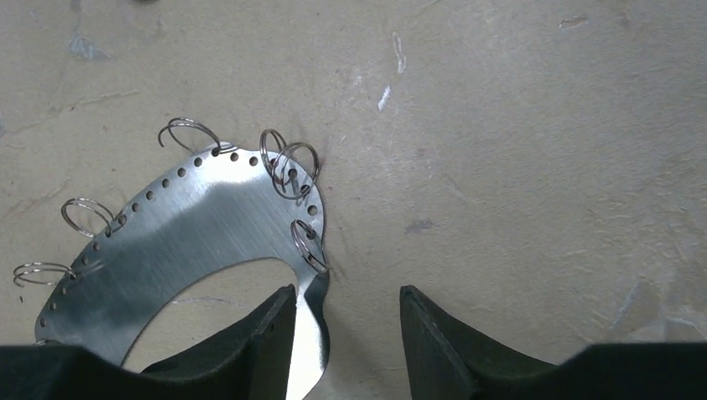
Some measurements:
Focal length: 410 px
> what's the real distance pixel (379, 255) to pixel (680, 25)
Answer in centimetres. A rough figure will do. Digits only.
13
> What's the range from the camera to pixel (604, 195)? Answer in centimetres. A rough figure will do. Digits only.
14
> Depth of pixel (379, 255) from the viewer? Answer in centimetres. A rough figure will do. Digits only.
16
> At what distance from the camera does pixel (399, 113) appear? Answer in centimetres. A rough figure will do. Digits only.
16
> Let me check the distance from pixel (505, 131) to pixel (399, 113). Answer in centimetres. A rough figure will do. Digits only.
4
